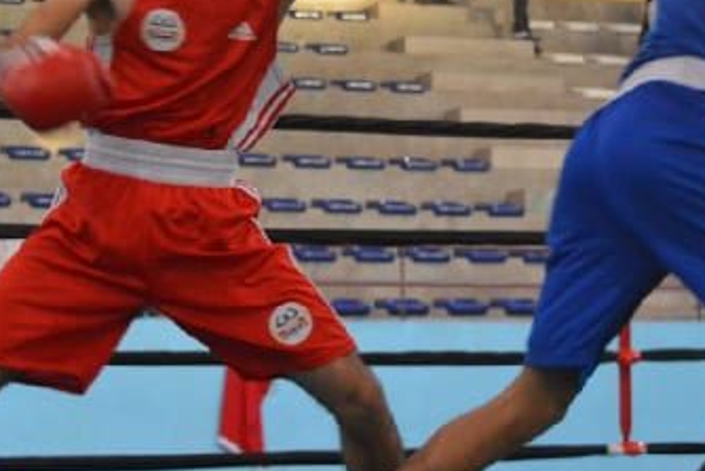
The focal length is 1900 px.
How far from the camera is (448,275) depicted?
1130cm

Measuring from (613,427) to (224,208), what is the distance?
7.41 metres

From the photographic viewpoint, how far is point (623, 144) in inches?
106

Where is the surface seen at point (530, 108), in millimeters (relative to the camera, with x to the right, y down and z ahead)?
(1259, -894, 13400)

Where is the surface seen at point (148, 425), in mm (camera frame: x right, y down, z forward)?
(-980, 912, 9185)

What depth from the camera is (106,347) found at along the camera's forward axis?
289 centimetres

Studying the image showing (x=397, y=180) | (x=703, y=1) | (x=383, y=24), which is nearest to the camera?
(x=703, y=1)

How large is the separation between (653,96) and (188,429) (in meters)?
6.69

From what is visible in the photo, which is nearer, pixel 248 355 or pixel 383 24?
pixel 248 355

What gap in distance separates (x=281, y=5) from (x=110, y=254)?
48 centimetres

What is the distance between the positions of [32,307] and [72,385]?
5.4 inches

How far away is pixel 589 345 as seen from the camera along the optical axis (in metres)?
2.75

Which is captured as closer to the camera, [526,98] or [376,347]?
[376,347]

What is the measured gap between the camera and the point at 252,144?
9.73 ft

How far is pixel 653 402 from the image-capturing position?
9.98 meters

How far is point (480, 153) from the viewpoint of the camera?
13014mm

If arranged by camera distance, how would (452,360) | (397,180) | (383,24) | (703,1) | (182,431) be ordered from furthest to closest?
(383,24)
(397,180)
(182,431)
(452,360)
(703,1)

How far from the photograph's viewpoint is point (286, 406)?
9.25m

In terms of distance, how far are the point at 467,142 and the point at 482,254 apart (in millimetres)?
1605

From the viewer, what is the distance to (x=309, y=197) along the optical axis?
11922 mm

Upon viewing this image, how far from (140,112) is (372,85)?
1050 cm

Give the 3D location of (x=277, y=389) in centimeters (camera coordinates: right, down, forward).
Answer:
(-36, 74, 916)

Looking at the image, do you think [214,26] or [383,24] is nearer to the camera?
[214,26]
